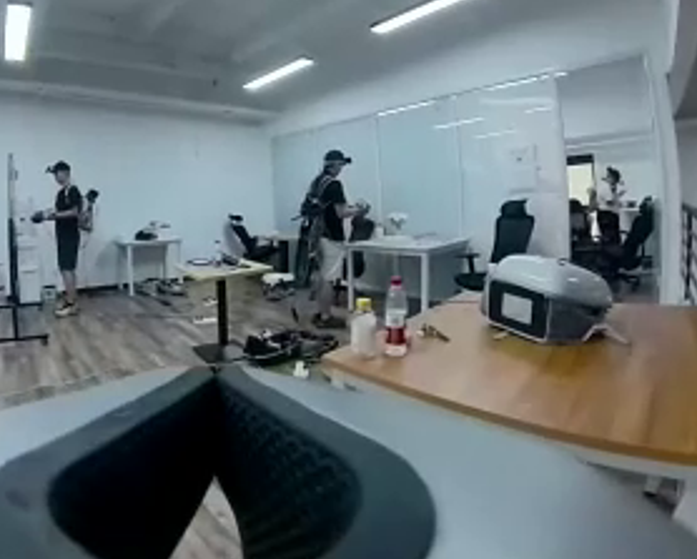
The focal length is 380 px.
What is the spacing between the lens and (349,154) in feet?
17.654

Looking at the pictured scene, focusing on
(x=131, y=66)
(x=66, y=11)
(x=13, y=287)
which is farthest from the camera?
(x=131, y=66)

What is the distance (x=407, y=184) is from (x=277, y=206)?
8.582ft

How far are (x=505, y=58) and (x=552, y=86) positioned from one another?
592 millimetres

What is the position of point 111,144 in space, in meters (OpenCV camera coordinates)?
(-3.363, -1.874, 4.484)

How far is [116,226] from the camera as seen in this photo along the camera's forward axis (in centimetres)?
471.9

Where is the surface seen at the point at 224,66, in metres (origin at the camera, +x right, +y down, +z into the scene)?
(-1.898, -3.472, 5.320)

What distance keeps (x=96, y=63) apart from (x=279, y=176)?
140.99 inches

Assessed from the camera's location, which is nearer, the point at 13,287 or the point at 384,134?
the point at 13,287

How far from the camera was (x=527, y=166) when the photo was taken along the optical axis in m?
3.978

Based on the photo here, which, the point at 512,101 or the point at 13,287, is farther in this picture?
the point at 512,101

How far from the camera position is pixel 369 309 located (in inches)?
47.24

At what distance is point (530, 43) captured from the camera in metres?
3.565

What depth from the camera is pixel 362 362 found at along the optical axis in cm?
117.4

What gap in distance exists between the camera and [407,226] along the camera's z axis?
4.969 meters

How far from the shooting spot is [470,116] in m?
4.247

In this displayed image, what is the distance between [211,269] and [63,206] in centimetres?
230.5

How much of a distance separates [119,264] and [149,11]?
361.2 centimetres

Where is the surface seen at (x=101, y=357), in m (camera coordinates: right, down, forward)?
(-1.973, 0.750, 2.762)

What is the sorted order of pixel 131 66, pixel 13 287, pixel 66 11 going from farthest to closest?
1. pixel 131 66
2. pixel 66 11
3. pixel 13 287

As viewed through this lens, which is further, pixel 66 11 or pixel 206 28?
pixel 206 28

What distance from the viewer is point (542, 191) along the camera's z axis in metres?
3.937

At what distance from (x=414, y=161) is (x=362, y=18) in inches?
79.49
